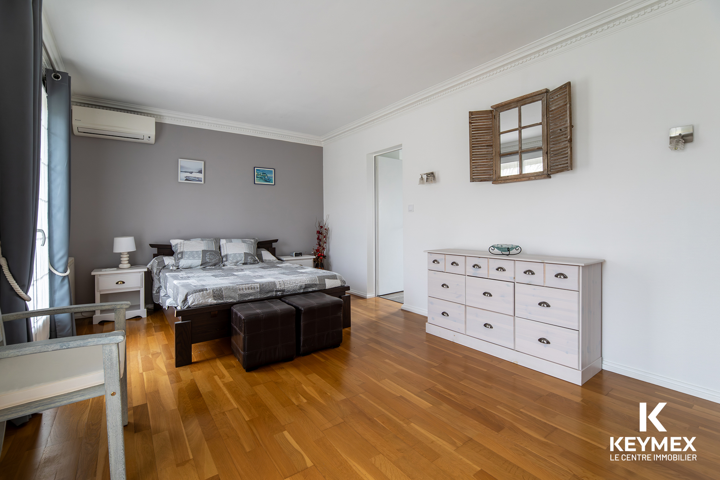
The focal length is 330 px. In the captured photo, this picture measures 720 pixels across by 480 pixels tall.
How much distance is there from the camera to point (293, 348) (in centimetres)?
285

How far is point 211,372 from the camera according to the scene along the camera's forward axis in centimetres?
264

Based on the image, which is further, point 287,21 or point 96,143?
point 96,143

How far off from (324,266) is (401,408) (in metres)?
4.13

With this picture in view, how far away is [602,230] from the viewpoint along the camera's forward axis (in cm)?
261

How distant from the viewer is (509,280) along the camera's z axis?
278 cm

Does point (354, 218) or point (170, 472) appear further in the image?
point (354, 218)

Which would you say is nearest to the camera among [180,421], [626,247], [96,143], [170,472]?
[170,472]

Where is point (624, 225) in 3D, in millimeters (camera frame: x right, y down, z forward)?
(2028, -110, 2496)

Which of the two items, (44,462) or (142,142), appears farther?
(142,142)

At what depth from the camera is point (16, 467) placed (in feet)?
5.13

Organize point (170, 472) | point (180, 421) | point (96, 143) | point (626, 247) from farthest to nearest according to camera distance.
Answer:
point (96, 143), point (626, 247), point (180, 421), point (170, 472)

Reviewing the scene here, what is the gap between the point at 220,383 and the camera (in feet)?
8.04

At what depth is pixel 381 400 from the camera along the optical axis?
2189 mm

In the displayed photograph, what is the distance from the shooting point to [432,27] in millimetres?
2680

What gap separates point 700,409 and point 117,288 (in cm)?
548

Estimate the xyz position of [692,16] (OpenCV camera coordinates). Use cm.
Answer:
(224, -151, 219)

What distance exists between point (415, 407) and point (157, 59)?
3.81 m

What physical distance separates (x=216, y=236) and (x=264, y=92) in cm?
232

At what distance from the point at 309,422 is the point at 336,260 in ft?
12.9

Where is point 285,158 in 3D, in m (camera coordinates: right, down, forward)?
(-1.29, -1.42, 5.68)

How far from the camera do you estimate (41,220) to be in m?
2.88

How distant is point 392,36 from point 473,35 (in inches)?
27.5
